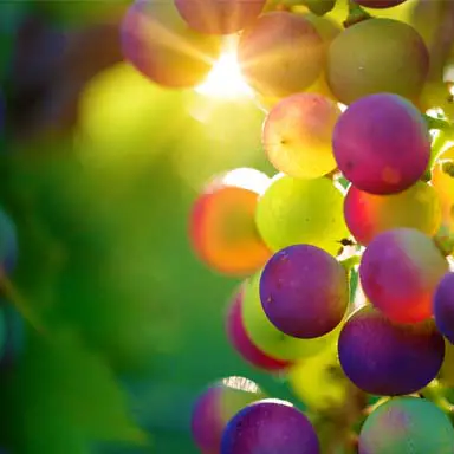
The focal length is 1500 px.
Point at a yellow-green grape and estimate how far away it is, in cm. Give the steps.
Pixel: (274, 335)
Edges: (241, 304), (312, 355)
Span in the image = sqrt((312 - 241)**2 + (355 - 304)**2) = 87 px
Real span ~ 1.3 cm
Depth = focal length * real span / span in the image = 1500 * 1.3 / 87 = 22.4 cm
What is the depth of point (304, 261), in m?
0.21
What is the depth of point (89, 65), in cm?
26.9
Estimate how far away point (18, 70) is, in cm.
26.8
